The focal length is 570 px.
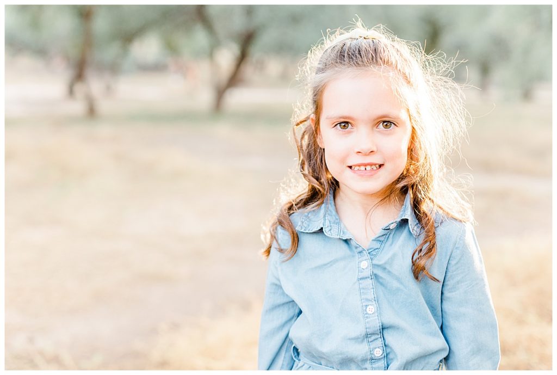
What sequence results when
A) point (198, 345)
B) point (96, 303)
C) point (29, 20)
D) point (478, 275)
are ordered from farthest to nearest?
point (29, 20) → point (96, 303) → point (198, 345) → point (478, 275)

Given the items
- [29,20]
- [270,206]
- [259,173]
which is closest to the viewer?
[270,206]

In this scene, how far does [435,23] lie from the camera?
41.6ft

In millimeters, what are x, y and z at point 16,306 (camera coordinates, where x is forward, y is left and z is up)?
(3541, 1629, -738)

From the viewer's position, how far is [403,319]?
1200 mm

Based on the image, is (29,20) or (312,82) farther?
(29,20)

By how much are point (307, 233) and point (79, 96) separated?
39.5ft

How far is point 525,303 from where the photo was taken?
2.94m

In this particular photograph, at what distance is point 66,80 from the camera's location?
13805 mm

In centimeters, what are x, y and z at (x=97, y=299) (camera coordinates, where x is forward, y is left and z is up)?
(368, 117, -72)

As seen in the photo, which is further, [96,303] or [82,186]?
[82,186]

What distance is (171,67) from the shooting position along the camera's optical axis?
17.5m

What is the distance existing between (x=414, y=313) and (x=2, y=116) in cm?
193

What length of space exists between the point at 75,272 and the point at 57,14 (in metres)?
7.78

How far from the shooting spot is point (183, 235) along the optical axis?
4.98 metres

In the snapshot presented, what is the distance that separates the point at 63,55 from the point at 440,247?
1323cm

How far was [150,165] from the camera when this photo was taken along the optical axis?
7.30 m

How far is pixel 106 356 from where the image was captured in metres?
2.93

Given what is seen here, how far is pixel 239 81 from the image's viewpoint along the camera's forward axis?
38.4 feet

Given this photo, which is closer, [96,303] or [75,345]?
[75,345]

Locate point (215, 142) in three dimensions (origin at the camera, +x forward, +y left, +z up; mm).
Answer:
(8914, 984, 699)

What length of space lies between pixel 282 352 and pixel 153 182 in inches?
219

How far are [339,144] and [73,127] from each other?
871 centimetres
